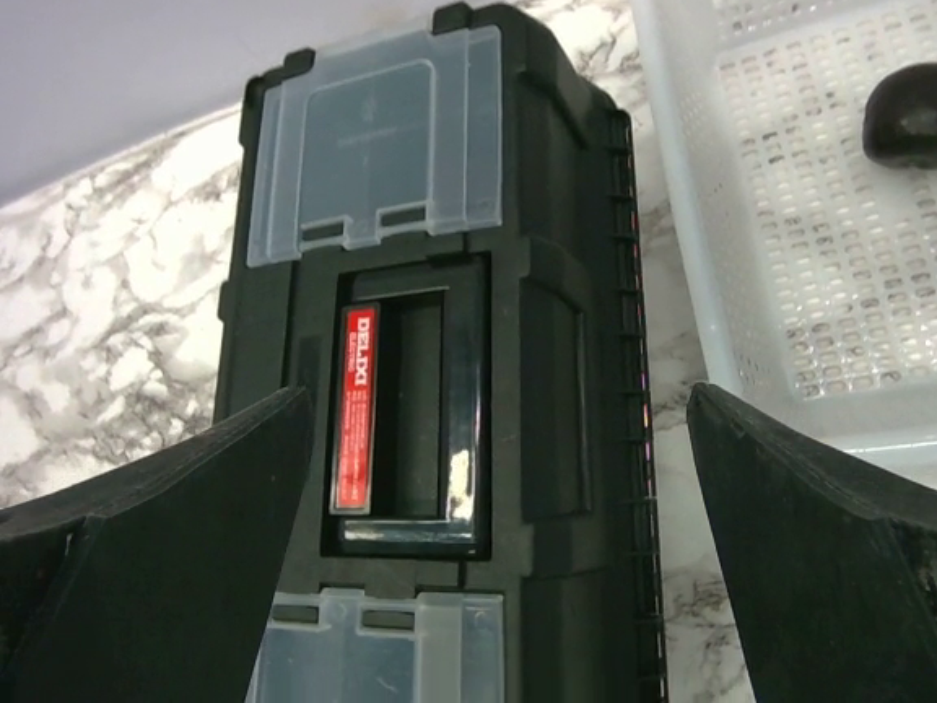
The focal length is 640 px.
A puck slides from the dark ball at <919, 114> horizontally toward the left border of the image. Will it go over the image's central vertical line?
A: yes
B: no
A
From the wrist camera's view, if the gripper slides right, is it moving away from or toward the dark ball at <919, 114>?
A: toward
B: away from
A
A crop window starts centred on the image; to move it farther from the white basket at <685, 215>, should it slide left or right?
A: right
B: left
B
